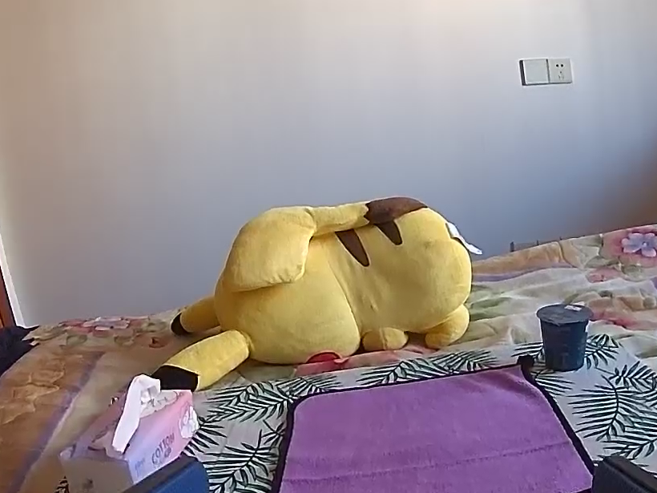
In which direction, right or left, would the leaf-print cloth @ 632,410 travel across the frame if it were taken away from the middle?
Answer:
Right
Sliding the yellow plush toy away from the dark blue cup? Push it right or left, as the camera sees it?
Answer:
Left
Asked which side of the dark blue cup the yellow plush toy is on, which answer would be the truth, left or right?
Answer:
Left
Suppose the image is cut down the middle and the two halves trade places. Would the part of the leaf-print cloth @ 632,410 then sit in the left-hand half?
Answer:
Yes
